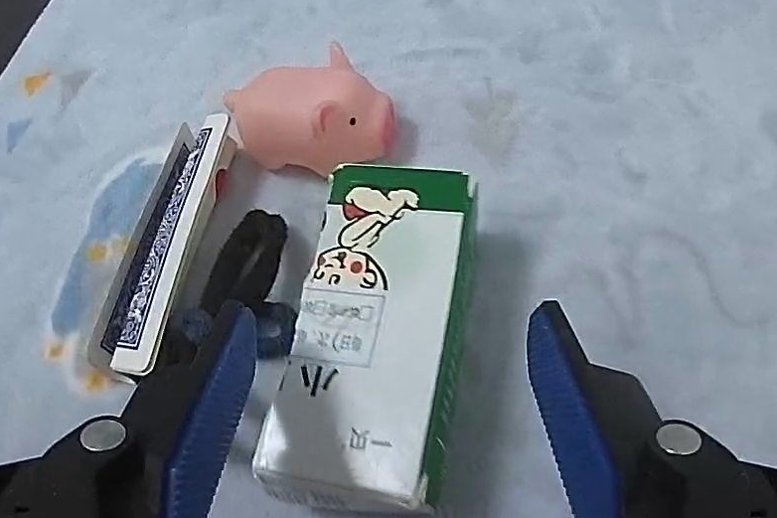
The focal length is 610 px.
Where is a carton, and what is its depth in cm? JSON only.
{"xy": [379, 346], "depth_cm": 12.7}
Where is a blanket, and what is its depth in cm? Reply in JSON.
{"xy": [687, 48], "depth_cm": 19.8}
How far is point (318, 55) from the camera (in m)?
0.223
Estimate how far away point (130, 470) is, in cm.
7.1
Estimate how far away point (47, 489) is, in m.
0.062
